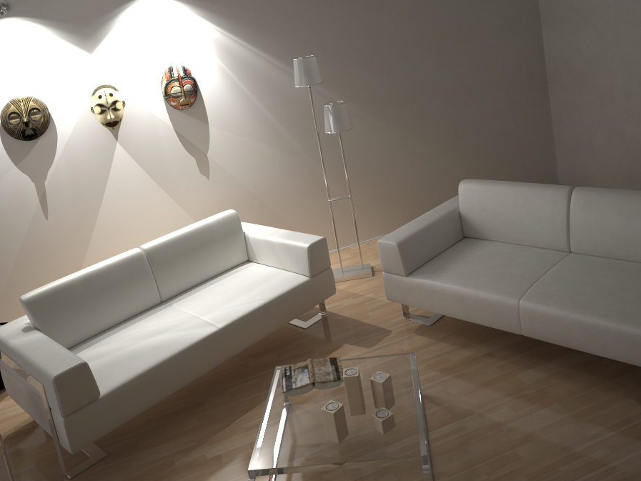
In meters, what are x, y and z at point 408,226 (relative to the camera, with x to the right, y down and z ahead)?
(0.54, -0.09, 3.89)

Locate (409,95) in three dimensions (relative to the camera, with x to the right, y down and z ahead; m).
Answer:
(0.76, -1.22, 5.19)

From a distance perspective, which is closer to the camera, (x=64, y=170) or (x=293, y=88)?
(x=64, y=170)

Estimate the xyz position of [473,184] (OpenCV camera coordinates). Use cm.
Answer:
(97, -35, 398)

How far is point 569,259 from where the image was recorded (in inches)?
139

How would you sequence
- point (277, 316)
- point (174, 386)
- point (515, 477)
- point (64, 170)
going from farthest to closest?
point (64, 170) → point (277, 316) → point (174, 386) → point (515, 477)

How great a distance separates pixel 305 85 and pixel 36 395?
8.04ft

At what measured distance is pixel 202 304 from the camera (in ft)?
12.4

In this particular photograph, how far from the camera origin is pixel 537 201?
3.67 meters

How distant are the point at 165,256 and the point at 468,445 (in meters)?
2.04

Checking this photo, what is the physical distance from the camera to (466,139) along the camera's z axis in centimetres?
549

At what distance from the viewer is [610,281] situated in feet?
10.5

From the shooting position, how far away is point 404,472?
2851 millimetres

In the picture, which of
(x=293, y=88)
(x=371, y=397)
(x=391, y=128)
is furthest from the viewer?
(x=391, y=128)

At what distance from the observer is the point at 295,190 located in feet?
16.6

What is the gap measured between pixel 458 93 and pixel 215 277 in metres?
2.69

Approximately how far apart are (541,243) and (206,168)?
247cm

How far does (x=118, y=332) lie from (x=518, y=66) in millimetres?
4016

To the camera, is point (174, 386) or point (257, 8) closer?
point (174, 386)

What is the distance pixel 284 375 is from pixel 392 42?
9.93 ft

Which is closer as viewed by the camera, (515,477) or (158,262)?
(515,477)

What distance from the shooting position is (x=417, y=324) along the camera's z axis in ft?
13.0

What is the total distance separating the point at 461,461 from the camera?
2.86 m
